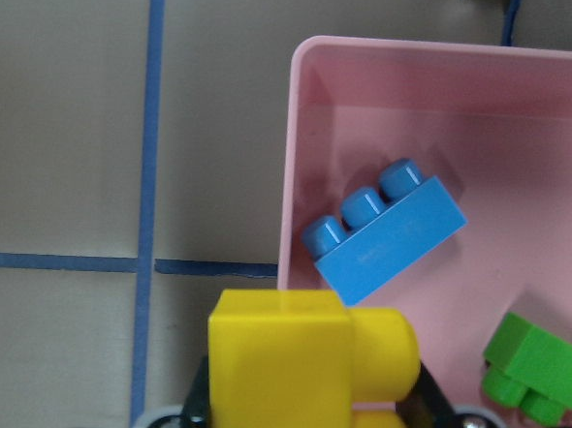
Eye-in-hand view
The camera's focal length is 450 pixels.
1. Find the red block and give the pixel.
Can't see any red block.
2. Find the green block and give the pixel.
(529, 366)
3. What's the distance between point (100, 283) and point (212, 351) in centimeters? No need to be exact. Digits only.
22
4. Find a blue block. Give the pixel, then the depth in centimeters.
(389, 236), 28 centimetres
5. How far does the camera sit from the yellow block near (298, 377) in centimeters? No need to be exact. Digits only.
12
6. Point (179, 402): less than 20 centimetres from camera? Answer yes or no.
No.
